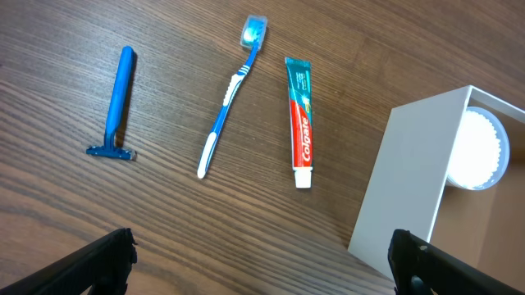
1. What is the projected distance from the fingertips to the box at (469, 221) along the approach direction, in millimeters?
194 mm
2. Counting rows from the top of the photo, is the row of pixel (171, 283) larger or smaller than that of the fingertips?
larger
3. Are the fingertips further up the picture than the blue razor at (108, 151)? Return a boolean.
false
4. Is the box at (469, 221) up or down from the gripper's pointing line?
down
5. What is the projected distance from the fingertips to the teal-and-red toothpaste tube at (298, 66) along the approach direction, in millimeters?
236 mm
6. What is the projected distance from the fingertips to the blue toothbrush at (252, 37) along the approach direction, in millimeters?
240 mm
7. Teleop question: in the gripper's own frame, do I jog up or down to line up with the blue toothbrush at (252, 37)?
up
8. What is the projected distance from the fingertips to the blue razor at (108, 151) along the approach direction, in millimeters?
157 mm
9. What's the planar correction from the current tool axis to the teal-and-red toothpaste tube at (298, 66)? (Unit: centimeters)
right 4.0 cm / up 2.3 cm
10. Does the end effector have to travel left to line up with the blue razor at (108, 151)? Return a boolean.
true
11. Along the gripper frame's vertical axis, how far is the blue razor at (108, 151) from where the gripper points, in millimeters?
down 43 mm
